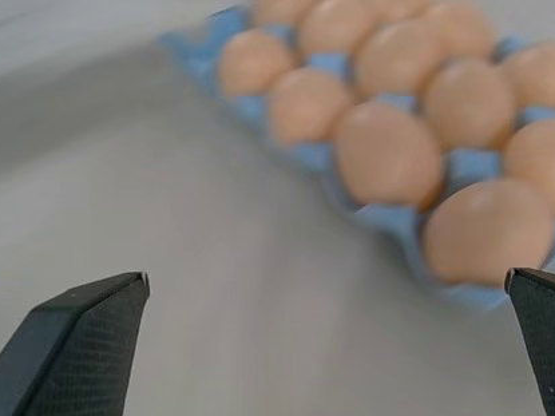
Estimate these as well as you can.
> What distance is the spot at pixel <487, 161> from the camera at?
0.210m
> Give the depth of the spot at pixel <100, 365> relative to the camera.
0.079m
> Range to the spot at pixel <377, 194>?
0.202m
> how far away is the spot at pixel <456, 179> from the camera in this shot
0.205m
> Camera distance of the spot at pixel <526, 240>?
0.172m
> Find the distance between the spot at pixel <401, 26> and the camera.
0.251m
